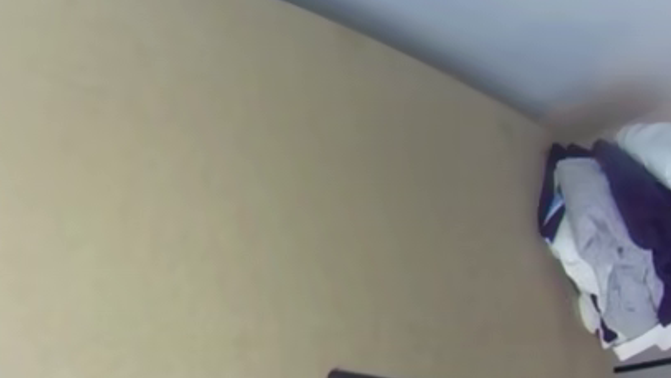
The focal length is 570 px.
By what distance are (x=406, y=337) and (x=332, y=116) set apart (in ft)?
0.673

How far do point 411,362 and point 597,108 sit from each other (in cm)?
84.3

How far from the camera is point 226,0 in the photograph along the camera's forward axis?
0.471 meters

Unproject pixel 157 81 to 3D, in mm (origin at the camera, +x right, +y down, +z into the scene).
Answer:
(-125, -79, 390)

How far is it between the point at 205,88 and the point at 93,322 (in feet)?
0.654

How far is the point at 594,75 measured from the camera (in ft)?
3.179

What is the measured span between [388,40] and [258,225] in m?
0.485

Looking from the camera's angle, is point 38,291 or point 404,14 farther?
point 404,14

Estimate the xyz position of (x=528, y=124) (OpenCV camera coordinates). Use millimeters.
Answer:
(307, -102, 854)

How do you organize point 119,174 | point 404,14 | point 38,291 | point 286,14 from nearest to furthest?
point 38,291
point 119,174
point 286,14
point 404,14

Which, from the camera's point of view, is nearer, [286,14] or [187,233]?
[187,233]

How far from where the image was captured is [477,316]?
1.923 feet

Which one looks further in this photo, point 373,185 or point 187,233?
point 373,185

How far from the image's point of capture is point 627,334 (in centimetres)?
72.5

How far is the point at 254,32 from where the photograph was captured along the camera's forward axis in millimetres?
481

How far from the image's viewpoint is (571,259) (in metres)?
0.712

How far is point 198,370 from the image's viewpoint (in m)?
0.339

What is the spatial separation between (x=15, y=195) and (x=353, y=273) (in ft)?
0.899

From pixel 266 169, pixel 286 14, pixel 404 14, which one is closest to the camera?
pixel 266 169

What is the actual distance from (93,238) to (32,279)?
0.155ft

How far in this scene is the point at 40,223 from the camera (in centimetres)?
29.6

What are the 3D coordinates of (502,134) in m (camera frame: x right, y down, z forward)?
(0.235, -0.076, 0.767)

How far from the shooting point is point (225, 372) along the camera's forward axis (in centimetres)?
35.3
